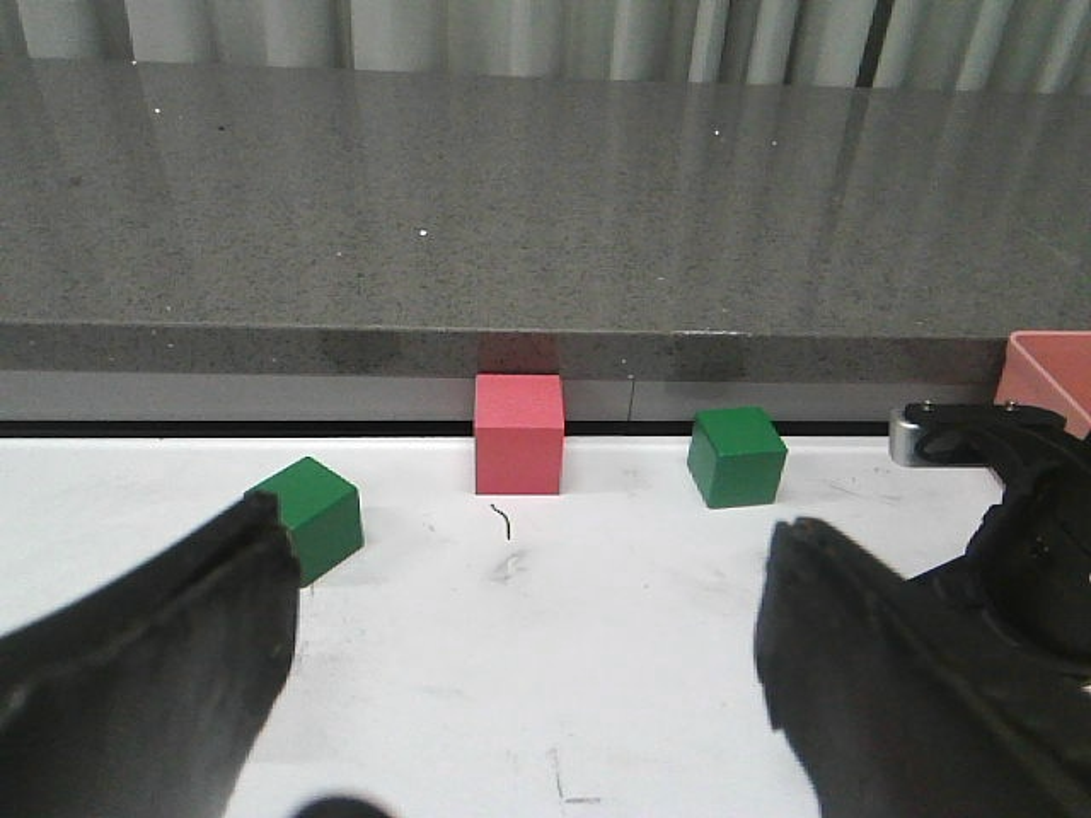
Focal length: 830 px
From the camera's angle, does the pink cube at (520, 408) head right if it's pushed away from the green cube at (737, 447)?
no
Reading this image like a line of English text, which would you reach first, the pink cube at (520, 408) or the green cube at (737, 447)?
the pink cube
